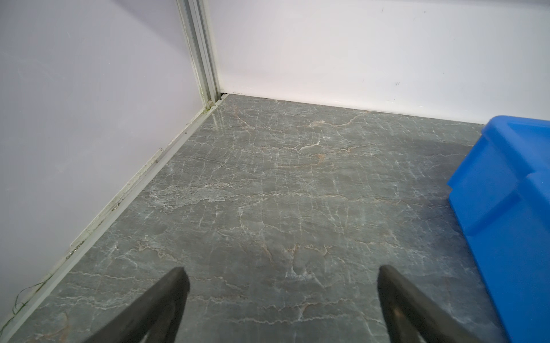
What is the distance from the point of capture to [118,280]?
0.179 meters

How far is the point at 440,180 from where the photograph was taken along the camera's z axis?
261mm

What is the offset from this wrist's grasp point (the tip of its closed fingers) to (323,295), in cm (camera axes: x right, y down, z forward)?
(4.1, 5.3, 7.6)

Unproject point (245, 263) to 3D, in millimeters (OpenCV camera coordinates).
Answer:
(-32, 87, 189)

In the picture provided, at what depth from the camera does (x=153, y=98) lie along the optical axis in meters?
0.326

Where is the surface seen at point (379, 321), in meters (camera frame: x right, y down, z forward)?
(0.082, 0.116, 0.158)

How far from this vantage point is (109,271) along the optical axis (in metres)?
0.185

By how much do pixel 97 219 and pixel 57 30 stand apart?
0.691ft

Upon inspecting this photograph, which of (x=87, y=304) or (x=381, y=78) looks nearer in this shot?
(x=87, y=304)

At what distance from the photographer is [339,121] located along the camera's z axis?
36.0 centimetres

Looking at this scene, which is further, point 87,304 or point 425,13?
point 425,13

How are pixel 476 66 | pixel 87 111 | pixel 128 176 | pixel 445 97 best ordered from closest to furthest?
pixel 87 111 < pixel 128 176 < pixel 476 66 < pixel 445 97

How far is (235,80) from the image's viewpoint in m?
0.449

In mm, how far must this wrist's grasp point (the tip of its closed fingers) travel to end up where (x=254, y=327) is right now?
94

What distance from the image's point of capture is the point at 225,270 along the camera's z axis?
18.5 cm

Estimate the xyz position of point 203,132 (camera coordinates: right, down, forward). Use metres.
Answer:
(-0.132, -0.060, 0.339)

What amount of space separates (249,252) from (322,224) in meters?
0.085

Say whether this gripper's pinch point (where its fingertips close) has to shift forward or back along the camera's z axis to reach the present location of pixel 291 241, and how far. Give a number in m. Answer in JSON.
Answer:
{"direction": "forward", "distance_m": 0.110}

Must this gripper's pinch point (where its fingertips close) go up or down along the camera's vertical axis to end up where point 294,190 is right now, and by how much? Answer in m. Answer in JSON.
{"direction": "up", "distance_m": 0.024}

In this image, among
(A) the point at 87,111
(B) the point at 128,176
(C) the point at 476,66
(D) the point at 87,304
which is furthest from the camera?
(C) the point at 476,66

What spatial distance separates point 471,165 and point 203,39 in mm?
462

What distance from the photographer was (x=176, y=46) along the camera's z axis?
13.92 inches

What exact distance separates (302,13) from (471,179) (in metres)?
0.345

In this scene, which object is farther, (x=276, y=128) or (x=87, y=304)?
(x=276, y=128)

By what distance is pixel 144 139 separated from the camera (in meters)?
0.322

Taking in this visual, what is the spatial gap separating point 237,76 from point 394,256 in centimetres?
42.9

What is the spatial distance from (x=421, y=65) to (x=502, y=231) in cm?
30.8
